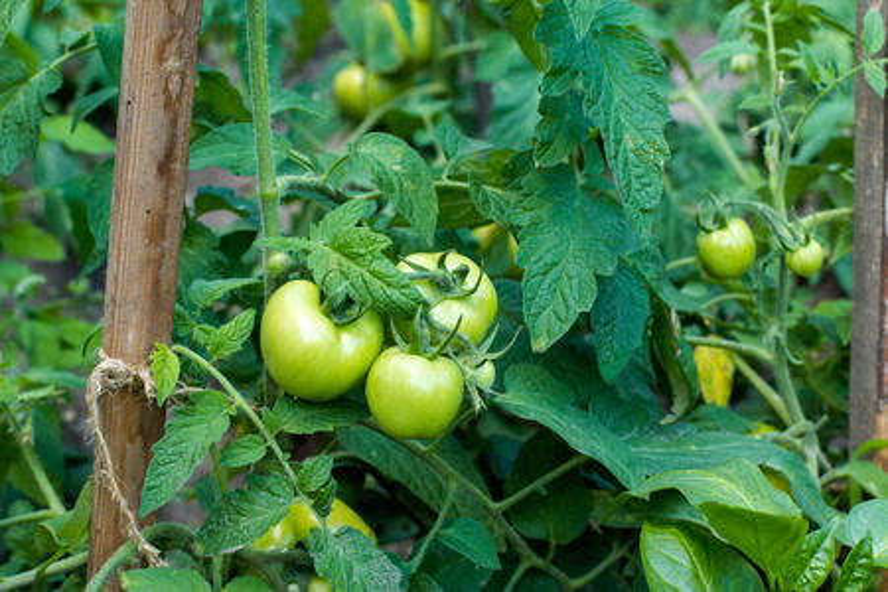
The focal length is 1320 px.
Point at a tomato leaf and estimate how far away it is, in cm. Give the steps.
Location: (563, 249)
Endpoints: (551, 344), (571, 170)
Span in pixels = √((571 − 551)² + (344 − 170)²) = 175 px
Real span ≈ 10.4 cm
Depth = focal length × real span ÷ span in pixels = 1320 × 10.4 ÷ 175 = 78.4 cm
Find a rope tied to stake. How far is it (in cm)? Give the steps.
Location: (109, 387)
Endpoints: (101, 350), (152, 565)
Span in pixels = √((152 − 101)² + (565 − 350)²) = 221 px
Real span ≈ 12.1 cm
Depth = focal length × real span ÷ span in pixels = 1320 × 12.1 ÷ 221 = 72.3 cm
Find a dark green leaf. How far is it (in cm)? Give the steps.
Location: (567, 419)
Endpoints: (508, 373), (642, 478)
Span in pixels = √((642 − 508)² + (478 − 373)²) = 170 px
Real span ≈ 9.9 cm
Depth = focal length × real span ÷ span in pixels = 1320 × 9.9 ÷ 170 = 76.9 cm
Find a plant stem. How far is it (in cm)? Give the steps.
Location: (537, 484)
Endpoints: (494, 510), (587, 456)
Span in pixels = √((587 − 494)² + (510 − 456)²) = 108 px
Real span ≈ 6.8 cm
Depth = focal length × real span ÷ span in pixels = 1320 × 6.8 ÷ 108 = 83.1 cm
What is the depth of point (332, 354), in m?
0.706
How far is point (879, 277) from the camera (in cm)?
92.1
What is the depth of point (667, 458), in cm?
82.7
